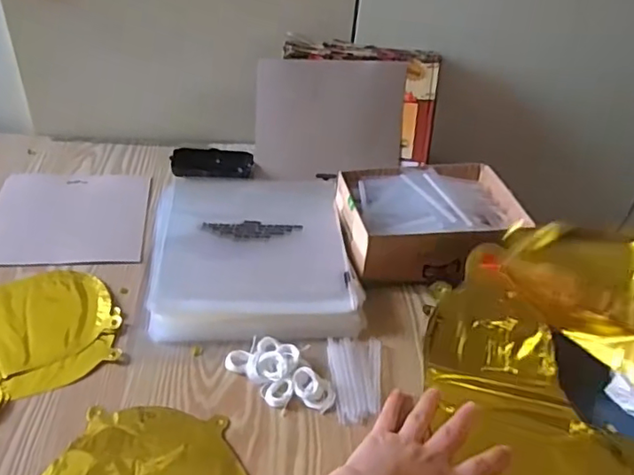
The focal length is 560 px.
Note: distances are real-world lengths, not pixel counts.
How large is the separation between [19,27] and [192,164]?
0.966 ft

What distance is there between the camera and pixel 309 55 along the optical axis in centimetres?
73.4

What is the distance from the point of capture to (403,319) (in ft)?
1.98

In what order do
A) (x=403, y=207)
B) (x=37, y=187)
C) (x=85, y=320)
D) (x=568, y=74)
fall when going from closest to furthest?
1. (x=85, y=320)
2. (x=403, y=207)
3. (x=37, y=187)
4. (x=568, y=74)

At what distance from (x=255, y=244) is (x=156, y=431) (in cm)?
23.4

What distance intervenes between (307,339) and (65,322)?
245 mm

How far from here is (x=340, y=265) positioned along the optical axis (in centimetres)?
61.7

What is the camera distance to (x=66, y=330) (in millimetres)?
542

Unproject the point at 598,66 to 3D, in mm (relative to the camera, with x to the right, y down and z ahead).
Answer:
(362, -226, 779)

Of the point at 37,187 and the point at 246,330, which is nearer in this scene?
the point at 246,330

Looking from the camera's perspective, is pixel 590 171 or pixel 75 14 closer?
pixel 75 14

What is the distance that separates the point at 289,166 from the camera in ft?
2.50

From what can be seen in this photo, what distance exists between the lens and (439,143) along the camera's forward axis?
0.78 metres

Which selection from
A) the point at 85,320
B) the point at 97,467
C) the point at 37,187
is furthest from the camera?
the point at 37,187

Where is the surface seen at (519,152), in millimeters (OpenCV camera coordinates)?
(273, -118, 812)

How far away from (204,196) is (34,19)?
328 mm

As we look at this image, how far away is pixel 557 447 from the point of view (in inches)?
20.21

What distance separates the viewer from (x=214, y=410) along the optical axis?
50.1cm

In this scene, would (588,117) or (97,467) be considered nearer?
(97,467)

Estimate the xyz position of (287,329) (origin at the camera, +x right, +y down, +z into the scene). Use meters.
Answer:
(-0.031, 0.091, 0.567)

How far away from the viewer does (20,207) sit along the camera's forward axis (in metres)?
0.67

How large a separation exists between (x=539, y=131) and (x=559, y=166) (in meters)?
0.07

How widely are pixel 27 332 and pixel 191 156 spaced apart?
0.32m
